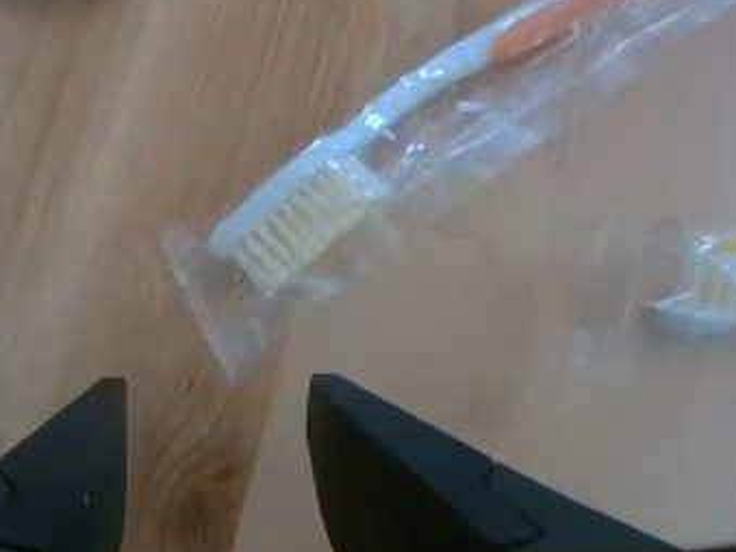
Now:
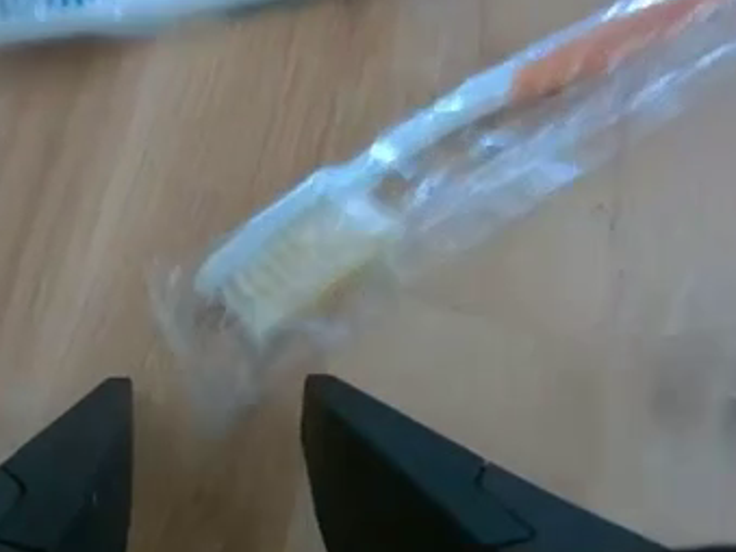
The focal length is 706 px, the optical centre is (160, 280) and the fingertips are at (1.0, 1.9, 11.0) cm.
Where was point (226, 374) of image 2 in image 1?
[237, 324]
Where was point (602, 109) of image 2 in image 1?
[565, 74]
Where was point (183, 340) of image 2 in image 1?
[197, 295]
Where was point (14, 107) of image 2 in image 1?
[28, 29]
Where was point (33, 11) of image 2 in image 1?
out of view
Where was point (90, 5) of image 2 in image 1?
out of view
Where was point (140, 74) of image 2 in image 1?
[147, 2]
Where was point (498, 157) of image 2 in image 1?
[474, 122]
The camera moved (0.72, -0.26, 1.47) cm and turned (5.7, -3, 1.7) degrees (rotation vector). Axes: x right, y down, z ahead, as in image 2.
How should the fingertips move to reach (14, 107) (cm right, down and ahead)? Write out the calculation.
In image 1: (28, 29)
Lens distortion: small
Without the rotation = (28, 29) rotated by (-5.7, 3, -1.7) degrees = (63, 111)
Parallax in x = 63 - 14 = 49 px
Pixels from centre = 63 - 160 = -97 px
Depth = (focal length * move right - pixels from centre * move ahead) / parallax = (706 * 0.72 - (-97) * 1.47) / 49 = (508.32 - (-142.59)) / 49 = 650.91 / 49 = 13.3 cm
Right of the camera = (x - centre x) * depth / focal length = (14 - 160) * 13.3 / 706 = -2.8 cm
Down from the camera = (y - centre y) * depth / focal length = (107 - 280) * 13.3 / 706 = -3.3 cm
Offset = (right, down, depth) - fingertips = (-2.8, -3.3, 13.3) - (1.0, 1.9, 11.0) = (-3.8, -5.2, 2.3) cm
Between the fingers? no
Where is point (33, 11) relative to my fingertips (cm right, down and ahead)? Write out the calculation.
In image 1: out of view, so can't triangulate
Depth by eye ≈ 12.8 cm
Right of the camera = (x - centre x) * depth / focal length = (33 - 160) * 12.8 / 706 = -2.3 cm
Down from the camera = (y - centre y) * depth / focal length = (11 - 280) * 12.8 / 706 = -4.9 cm
Offset = (right, down, depth) - fingertips = (-2.3, -4.9, 12.8) - (1.0, 1.9, 11.0) = (-3.3, -6.8, 1.8) cm
Between the fingers? no
